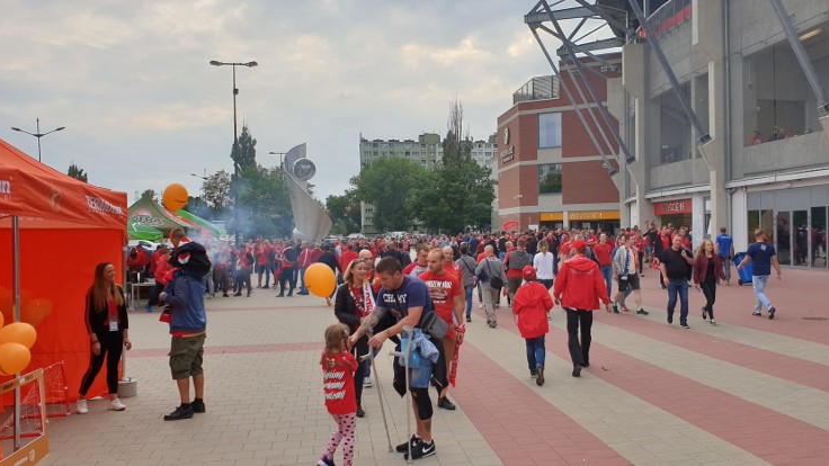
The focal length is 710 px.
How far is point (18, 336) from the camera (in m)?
5.64
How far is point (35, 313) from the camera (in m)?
7.44
